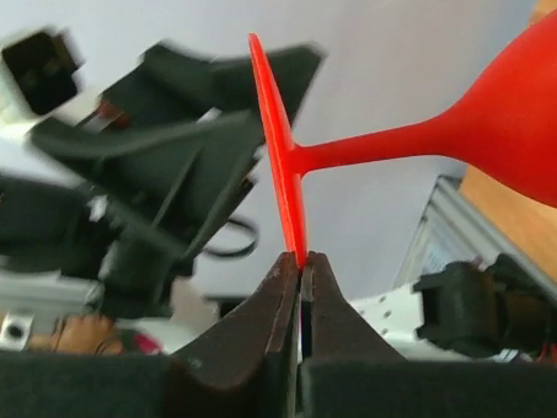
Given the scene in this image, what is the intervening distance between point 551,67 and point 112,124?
9.05 inches

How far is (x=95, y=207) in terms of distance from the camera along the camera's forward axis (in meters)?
0.36

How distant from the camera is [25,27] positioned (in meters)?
0.64

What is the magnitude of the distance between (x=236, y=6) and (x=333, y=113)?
194mm

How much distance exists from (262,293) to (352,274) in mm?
780

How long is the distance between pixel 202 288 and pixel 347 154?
712mm

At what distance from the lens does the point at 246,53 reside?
2.244 feet

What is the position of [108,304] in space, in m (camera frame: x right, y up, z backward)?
(-0.123, -0.070, -0.403)

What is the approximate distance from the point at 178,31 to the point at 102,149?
45.4cm

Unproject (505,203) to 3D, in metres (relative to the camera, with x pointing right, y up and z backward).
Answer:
(0.290, 0.007, -0.648)

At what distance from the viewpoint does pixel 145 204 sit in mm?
268

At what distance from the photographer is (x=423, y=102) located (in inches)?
29.56

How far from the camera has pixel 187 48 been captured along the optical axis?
0.67 m

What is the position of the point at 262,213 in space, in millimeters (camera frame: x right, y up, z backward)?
(-21, -6, -794)

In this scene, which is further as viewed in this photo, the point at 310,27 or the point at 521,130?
the point at 310,27

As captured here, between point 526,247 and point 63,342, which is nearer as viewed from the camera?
point 526,247

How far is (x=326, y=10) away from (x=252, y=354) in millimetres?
661

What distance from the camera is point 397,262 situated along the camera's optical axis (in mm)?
877

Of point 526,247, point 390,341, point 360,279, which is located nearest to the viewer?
point 390,341

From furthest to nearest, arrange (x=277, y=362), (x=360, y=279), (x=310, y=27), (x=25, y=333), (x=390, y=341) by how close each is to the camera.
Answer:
(x=360, y=279) > (x=25, y=333) > (x=310, y=27) > (x=390, y=341) > (x=277, y=362)

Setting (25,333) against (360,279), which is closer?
(25,333)

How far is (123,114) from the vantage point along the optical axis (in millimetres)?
303

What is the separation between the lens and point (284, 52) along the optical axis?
0.898 ft
